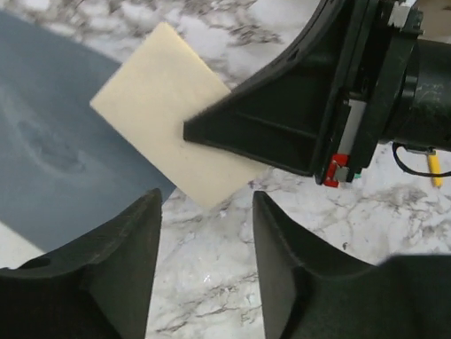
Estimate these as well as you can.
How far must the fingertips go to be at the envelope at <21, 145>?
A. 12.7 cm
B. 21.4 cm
B. 21.4 cm
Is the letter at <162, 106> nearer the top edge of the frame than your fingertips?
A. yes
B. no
A. yes
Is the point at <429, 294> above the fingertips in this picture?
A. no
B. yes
A. no
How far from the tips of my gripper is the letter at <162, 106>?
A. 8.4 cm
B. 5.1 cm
A. 8.4 cm
